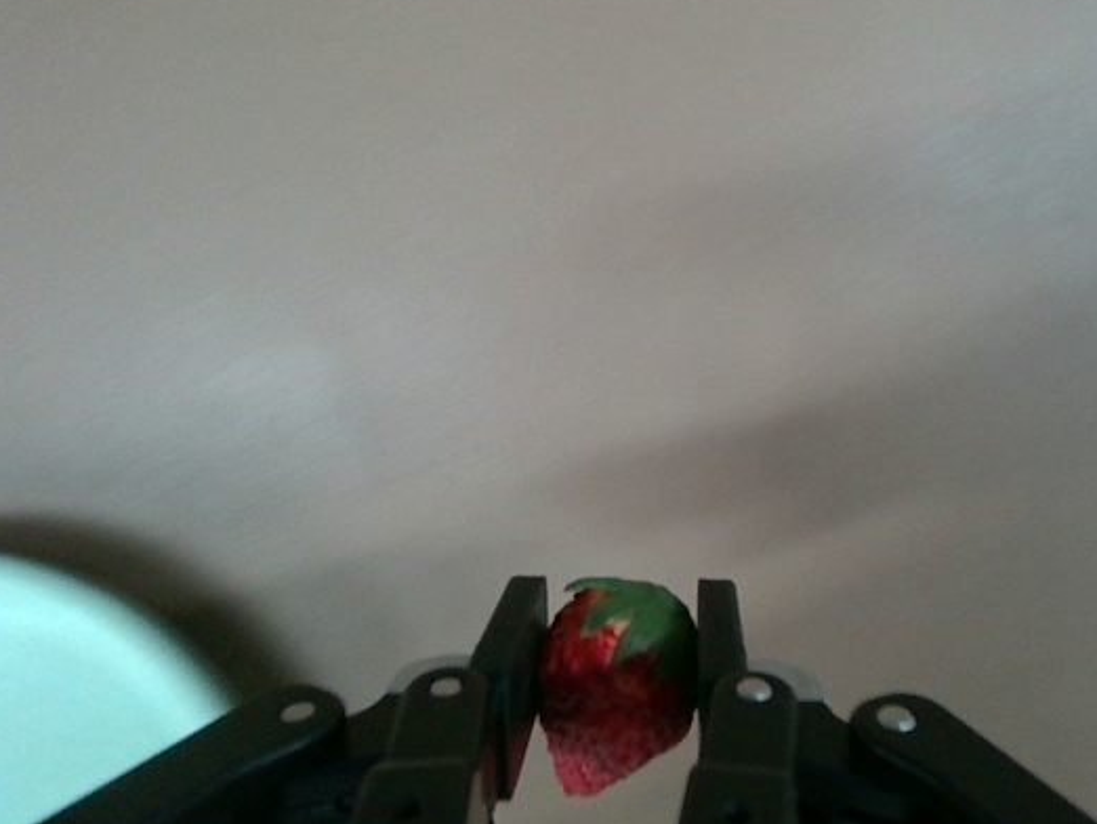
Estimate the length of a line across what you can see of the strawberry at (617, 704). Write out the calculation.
Actual span: about 3.4 cm
Endpoints: (617, 579), (617, 780)
Apparent span = 780 - 579 = 201 px
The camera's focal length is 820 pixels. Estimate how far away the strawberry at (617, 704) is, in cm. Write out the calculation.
Distance from the camera = focal length * actual span / apparent span = 820 * 3.4 / 201 = 13.9 cm
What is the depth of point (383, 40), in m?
0.24
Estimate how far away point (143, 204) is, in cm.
24.3
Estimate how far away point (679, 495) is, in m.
0.25
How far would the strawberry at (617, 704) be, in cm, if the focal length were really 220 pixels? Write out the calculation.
Distance from the camera = focal length * actual span / apparent span = 220 * 3.4 / 201 = 3.7 cm
